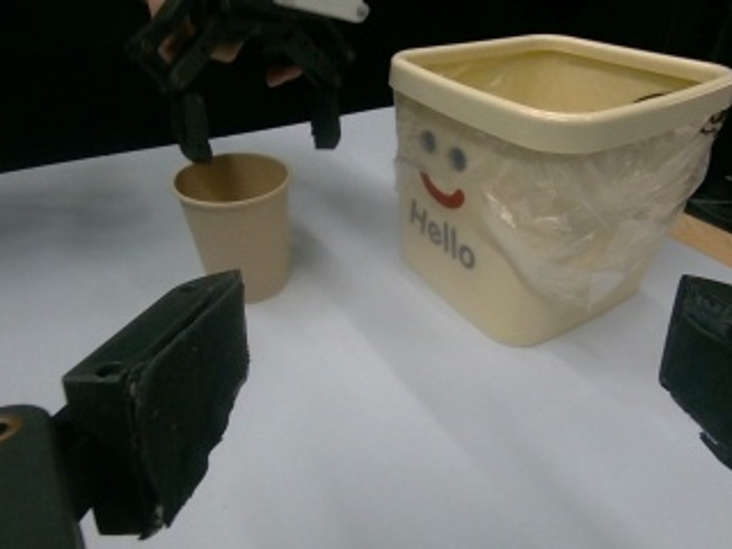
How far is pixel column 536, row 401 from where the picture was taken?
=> 0.271m
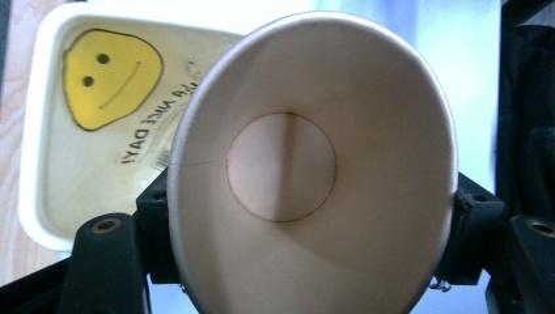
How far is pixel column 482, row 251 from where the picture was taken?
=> 0.071m
